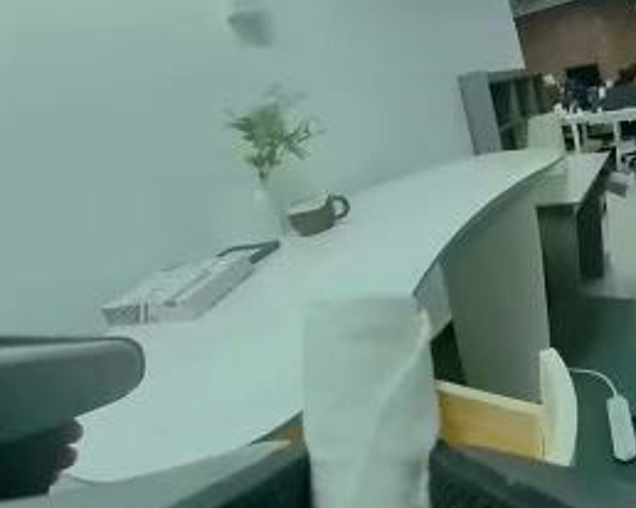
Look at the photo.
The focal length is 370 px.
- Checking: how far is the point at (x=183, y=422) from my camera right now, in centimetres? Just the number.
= 30.9
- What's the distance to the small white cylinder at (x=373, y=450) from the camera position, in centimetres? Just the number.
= 8.6
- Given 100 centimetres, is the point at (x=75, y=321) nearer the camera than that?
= yes
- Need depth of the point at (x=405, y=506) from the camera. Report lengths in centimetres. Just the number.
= 8.5
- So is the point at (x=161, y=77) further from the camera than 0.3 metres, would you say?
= yes
